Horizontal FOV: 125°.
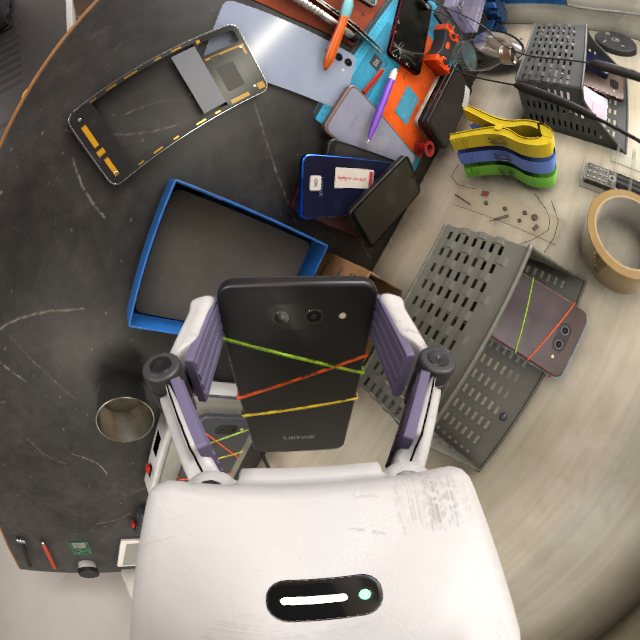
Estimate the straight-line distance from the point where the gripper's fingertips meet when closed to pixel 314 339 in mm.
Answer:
14

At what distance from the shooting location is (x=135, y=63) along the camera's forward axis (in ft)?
0.447

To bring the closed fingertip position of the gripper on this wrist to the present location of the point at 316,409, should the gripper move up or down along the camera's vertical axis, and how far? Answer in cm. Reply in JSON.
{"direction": "down", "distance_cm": 5.6}

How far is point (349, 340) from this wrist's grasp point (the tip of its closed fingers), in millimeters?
29

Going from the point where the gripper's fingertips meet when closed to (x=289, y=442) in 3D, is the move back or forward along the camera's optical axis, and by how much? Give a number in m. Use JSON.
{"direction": "forward", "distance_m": 0.077}

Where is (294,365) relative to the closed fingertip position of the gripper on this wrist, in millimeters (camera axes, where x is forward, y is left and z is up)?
(21, 3, -22)

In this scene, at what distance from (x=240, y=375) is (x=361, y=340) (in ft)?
0.227

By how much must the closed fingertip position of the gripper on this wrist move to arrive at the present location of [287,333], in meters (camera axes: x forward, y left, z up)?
(0.006, 0.005, -0.004)

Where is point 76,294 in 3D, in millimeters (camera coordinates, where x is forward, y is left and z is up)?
(196, 214, 22)

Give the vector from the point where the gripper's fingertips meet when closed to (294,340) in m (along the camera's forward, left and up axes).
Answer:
(0.009, 0.002, -0.008)

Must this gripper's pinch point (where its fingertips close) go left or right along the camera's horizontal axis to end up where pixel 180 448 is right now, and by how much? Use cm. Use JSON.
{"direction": "left", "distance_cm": 3.1}

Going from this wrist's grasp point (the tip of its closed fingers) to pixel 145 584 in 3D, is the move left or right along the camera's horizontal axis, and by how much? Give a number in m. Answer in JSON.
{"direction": "left", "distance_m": 0.020}

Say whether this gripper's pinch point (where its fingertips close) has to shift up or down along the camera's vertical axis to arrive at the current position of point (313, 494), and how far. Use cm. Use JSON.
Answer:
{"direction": "down", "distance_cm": 3.1}

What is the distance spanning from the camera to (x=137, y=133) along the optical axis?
171 millimetres

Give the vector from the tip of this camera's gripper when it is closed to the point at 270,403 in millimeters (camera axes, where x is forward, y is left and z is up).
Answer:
(41, 21, -50)

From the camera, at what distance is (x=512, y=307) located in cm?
24.4

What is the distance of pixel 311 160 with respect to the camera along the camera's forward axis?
0.825 feet

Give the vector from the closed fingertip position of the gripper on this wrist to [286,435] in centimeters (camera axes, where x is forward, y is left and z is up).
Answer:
(6.9, 1.5, -8.3)

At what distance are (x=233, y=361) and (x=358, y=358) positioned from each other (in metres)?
0.067

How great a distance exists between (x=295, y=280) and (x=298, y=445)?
0.148 metres
